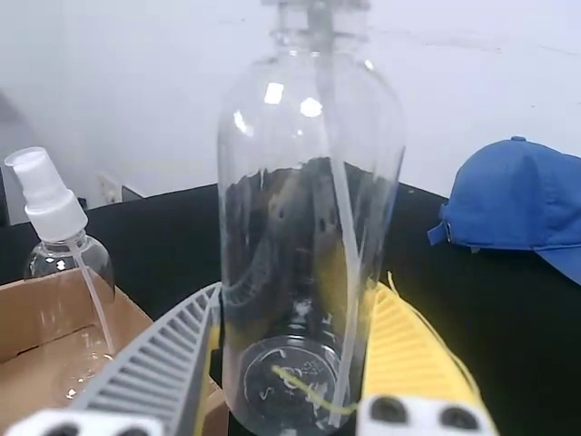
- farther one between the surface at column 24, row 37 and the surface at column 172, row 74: The surface at column 24, row 37
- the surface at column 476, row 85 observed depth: 634mm
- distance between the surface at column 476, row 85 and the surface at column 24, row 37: 1491mm
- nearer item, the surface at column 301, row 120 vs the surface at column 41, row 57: The surface at column 301, row 120
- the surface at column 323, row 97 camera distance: 90mm
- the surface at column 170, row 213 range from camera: 510mm
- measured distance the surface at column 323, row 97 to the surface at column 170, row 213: 445mm
